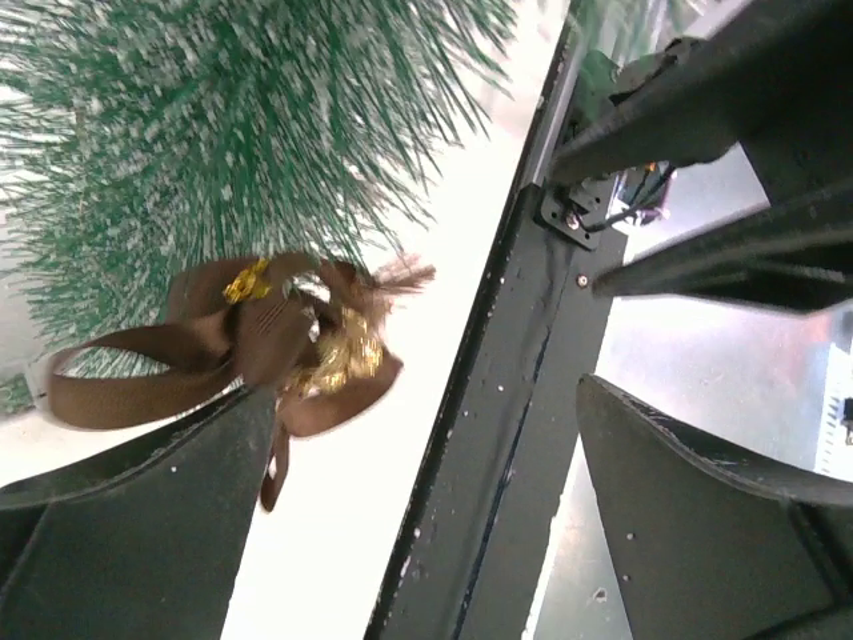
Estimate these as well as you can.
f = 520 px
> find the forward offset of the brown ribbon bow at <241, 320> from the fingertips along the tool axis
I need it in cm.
2.4 cm
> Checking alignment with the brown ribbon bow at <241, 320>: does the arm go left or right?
left
